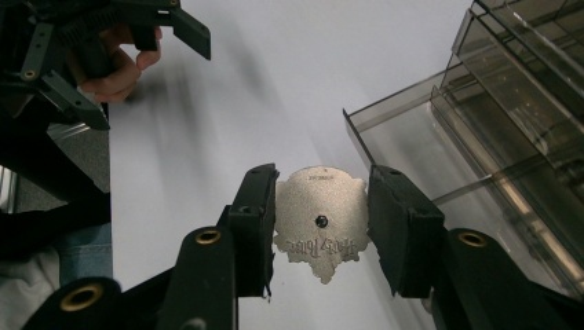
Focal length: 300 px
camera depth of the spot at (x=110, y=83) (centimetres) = 27.3
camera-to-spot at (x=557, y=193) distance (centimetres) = 16.2
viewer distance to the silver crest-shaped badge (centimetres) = 9.1
